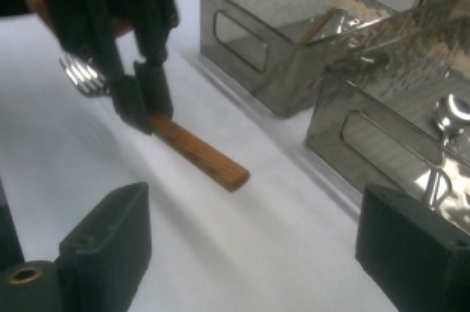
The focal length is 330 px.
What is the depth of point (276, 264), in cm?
22.2
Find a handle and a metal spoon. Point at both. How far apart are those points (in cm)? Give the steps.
Handle: at (223, 170), depth: about 18.5 cm
Metal spoon: at (452, 114), depth: about 31.1 cm
Gap in the image plane: about 22.6 cm
Depth gap = 31.1 - 18.5 = 12.6 cm
Straight-line distance = sqrt(gap in the image plane^2 + depth gap^2) = sqrt(22.6^2 + 12.6^2) = 25.9 cm
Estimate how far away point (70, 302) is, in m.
0.07
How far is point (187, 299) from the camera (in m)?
0.20
